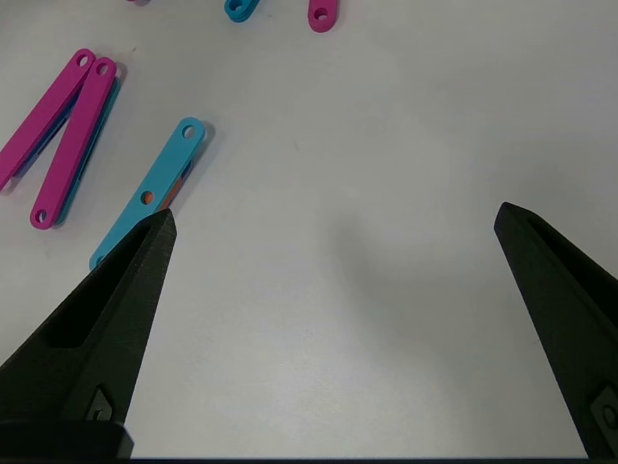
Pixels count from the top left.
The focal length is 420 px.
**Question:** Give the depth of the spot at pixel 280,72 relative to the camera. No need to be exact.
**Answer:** about 28 centimetres

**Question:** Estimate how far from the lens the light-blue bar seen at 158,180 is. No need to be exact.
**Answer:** about 27 centimetres

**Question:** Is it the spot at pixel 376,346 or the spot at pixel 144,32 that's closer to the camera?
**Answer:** the spot at pixel 376,346

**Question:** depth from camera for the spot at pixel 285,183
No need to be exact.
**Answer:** about 26 centimetres

